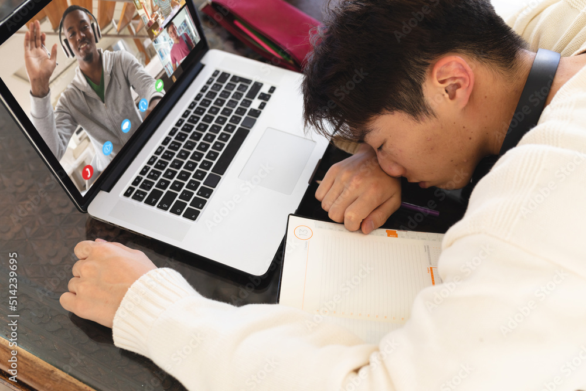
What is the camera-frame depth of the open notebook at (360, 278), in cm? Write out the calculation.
Edges: (282, 263), (439, 282)
Physical size parallel to the image plane ≈ 24.9 cm
Size in pixels = √((439 - 282)² + (282 - 263)²) = 158 px
Focal length ≈ 400 px
Distance = focal length × physical size / size in pixels = 400 × 24.9 / 158 = 63.0 cm
